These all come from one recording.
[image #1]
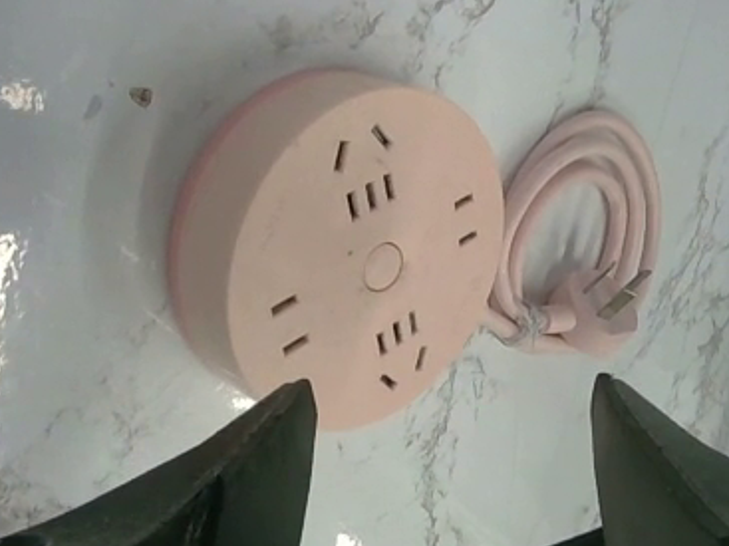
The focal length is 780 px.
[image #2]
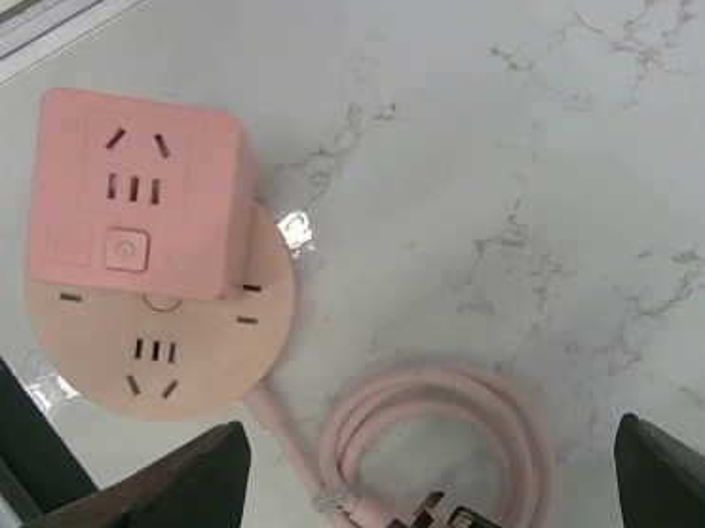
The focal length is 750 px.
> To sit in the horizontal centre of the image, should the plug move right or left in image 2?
right
